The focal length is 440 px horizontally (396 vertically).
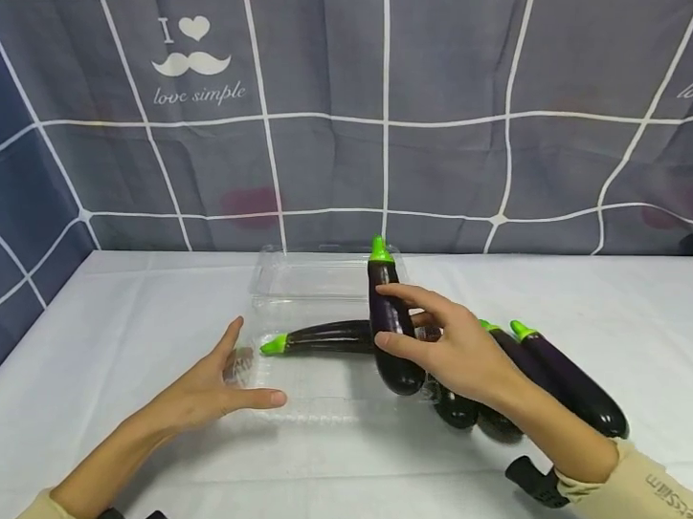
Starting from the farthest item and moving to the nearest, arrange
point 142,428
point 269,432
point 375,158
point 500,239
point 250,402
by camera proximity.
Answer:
point 500,239, point 375,158, point 269,432, point 250,402, point 142,428

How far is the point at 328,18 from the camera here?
0.461 m

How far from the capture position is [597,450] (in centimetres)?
31.9

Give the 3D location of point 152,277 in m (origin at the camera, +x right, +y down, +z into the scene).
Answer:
(-0.286, 0.031, 0.632)

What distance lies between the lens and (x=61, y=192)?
613 mm

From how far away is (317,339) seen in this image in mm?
527

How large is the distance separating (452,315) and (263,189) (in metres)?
0.360

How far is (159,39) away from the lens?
1.576 feet

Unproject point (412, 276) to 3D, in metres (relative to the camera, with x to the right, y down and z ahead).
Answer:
(0.095, 0.027, 0.656)

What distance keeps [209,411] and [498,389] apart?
0.782 ft

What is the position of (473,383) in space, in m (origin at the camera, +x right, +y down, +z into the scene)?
(0.096, 0.104, 0.351)

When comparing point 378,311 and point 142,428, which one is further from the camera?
point 378,311

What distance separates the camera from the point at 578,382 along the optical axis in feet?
1.568

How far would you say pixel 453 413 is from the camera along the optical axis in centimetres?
45.1

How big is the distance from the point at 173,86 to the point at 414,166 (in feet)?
1.064

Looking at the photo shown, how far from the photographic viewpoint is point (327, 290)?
2.023ft

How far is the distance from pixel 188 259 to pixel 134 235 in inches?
3.98

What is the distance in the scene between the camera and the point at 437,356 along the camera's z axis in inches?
14.30

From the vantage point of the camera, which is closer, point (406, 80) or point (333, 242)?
point (406, 80)

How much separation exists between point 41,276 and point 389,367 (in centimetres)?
49.3

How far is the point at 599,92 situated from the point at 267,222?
1.509 feet

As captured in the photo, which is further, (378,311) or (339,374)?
(339,374)

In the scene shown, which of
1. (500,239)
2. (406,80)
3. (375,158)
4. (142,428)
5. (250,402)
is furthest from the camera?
(500,239)
